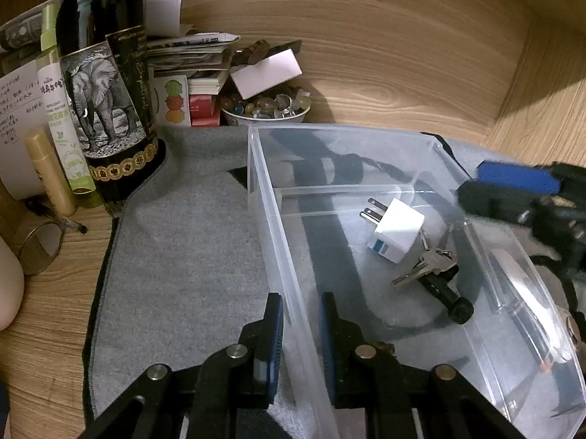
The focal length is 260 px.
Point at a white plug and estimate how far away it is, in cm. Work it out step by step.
Pixel: (397, 230)
Endpoints: (373, 250), (402, 202)
Size in the image = sqrt((402 - 373)**2 + (250 - 202)**2) = 56 px
Real size ~ 4.2 cm
Depth = focal length * real size / size in the image = 260 * 4.2 / 56 = 19.5 cm
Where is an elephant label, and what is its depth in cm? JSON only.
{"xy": [108, 124], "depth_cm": 13.4}
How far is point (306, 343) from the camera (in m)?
0.081
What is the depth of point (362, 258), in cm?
19.9
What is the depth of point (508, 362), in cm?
14.8
